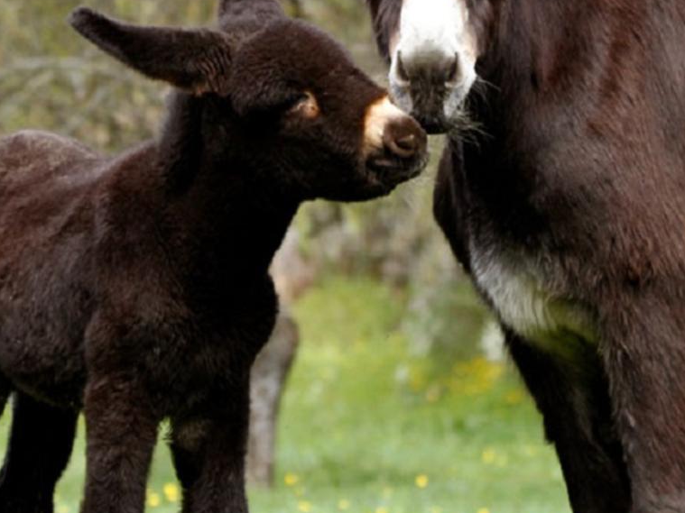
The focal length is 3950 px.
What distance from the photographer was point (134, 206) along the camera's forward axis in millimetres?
10575

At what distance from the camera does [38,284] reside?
1075 centimetres

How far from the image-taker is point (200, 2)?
1034 inches

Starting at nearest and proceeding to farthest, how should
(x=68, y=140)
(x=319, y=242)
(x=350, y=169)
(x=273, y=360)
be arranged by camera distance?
(x=350, y=169) < (x=68, y=140) < (x=273, y=360) < (x=319, y=242)

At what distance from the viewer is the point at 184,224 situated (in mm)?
10399

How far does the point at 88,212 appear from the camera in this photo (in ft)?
35.6

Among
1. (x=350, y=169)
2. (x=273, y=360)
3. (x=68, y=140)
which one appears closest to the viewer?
(x=350, y=169)

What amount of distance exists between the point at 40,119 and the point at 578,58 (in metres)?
18.3

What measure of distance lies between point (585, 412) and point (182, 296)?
54.8 inches

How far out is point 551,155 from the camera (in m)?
10.1

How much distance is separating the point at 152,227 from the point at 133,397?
497 millimetres

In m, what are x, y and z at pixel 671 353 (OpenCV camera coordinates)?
(0.84, 0.25, 10.11)

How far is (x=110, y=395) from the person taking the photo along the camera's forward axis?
33.4 ft

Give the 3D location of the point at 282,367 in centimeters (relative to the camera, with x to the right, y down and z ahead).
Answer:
(-46, 85, 3024)

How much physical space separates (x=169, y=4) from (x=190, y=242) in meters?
16.6

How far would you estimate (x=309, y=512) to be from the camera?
25508 millimetres

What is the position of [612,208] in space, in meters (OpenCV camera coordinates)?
(0.69, -0.12, 10.05)

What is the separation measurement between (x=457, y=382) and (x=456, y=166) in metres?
36.1

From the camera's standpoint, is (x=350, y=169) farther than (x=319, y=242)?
No

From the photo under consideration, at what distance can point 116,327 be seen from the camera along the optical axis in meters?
10.2

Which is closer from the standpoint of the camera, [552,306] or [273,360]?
[552,306]

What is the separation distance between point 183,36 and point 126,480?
116 centimetres
